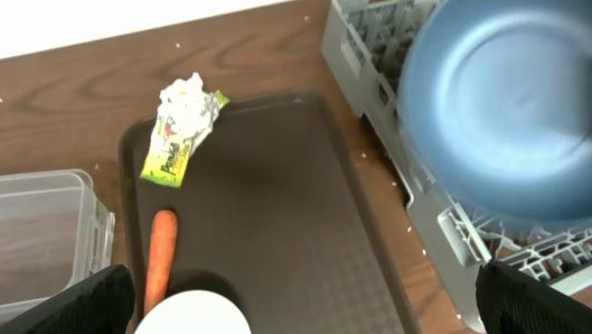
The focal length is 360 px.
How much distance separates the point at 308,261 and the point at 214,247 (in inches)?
4.60

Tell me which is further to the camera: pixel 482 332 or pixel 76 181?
pixel 482 332

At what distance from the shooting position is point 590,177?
26.6 cm

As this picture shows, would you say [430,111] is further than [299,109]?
No

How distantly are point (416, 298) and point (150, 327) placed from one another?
30.2cm

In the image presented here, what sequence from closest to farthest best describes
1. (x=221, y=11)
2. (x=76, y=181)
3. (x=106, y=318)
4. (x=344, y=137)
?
(x=106, y=318), (x=76, y=181), (x=344, y=137), (x=221, y=11)

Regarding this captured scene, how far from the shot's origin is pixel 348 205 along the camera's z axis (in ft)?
1.601

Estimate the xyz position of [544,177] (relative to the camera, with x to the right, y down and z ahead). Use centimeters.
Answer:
(19.6, 0.8, 28.0)

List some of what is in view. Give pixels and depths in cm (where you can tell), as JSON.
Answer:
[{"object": "clear tub", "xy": [12, 238]}, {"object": "large dark-blue bowl", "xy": [527, 85], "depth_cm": 29.1}, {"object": "white bowl", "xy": [197, 331], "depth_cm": 39.1}, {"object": "crumpled yellow-green wrapper", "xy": [184, 131], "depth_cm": 48.3}, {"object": "grey dishwasher rack", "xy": [362, 21]}]

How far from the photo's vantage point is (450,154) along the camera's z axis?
0.289 m

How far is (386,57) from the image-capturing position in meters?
0.589

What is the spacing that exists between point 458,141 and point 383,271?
0.220 metres

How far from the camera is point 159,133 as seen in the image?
0.483m

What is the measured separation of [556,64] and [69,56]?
0.640m

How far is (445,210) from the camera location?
1.350 ft

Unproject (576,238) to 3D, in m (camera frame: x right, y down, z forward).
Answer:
(0.374, 0.095, 0.472)

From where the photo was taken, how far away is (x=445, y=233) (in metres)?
0.421

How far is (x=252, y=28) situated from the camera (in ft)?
2.035
